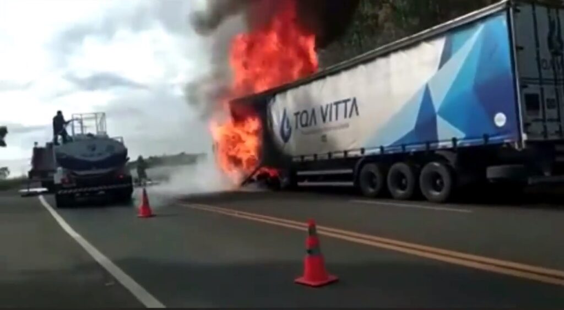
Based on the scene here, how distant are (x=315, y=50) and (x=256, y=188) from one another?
5515 mm

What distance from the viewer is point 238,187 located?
27.0 m

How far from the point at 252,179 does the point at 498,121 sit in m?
13.2

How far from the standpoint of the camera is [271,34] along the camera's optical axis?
85.6 feet

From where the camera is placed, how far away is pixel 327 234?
1104cm

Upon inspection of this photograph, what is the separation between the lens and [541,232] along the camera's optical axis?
33.5 feet

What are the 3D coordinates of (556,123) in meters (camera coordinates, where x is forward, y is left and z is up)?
(14.66, -5.62, 0.66)

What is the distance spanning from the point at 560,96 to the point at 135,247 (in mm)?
9326

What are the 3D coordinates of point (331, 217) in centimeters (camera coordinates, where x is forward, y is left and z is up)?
(1396, -96, -123)

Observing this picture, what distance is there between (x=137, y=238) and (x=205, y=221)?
264 cm

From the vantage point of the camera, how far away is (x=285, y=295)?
6773 mm

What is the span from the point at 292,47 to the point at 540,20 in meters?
12.5

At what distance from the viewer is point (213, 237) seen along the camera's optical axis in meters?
11.6

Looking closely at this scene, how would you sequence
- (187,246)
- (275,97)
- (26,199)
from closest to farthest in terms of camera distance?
1. (187,246)
2. (275,97)
3. (26,199)

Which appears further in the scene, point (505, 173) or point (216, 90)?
point (216, 90)

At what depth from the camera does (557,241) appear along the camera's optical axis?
30.2 feet

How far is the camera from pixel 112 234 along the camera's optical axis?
12.9 meters

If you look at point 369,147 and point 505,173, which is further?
point 369,147

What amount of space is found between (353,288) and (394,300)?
682mm

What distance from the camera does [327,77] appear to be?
68.0ft

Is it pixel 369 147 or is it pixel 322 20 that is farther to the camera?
pixel 322 20

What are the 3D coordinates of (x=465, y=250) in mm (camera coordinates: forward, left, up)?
(8852, -2276, -1181)

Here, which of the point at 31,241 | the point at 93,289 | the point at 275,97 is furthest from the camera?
the point at 275,97
